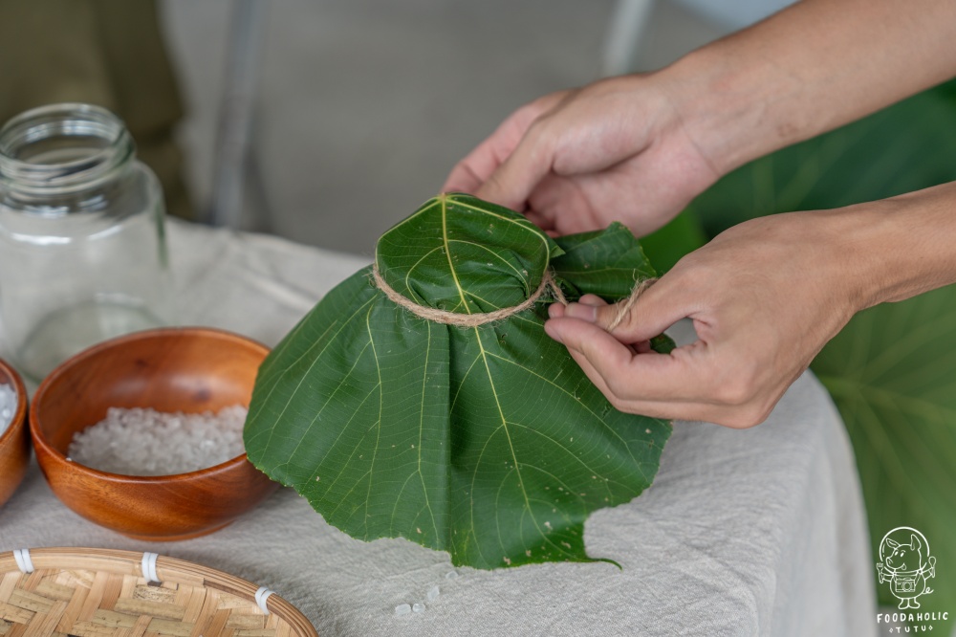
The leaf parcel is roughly 210 millimeters across.
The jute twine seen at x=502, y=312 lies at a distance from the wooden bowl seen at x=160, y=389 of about 213 millimeters.
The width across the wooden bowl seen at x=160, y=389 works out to 130 millimeters.
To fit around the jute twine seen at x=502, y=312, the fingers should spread 5 millimeters.
